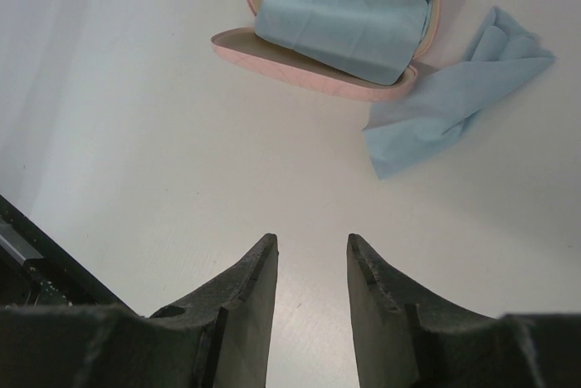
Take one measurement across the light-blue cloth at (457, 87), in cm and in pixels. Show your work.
Physical size ≈ 12.8 cm
Edges: (371, 158), (527, 32)
Size in the image = √((527 − 371)² + (158 − 32)²) = 201 px
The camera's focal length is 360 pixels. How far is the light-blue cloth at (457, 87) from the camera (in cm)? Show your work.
Distance = focal length × physical size ÷ size in the image = 360 × 12.8 ÷ 201 = 22.9 cm
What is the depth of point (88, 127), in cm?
38.7
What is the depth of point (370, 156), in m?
0.26
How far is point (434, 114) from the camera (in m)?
0.23
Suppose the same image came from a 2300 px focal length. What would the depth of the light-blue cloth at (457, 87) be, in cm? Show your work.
Distance = focal length × physical size ÷ size in the image = 2300 × 12.8 ÷ 201 = 146.5 cm
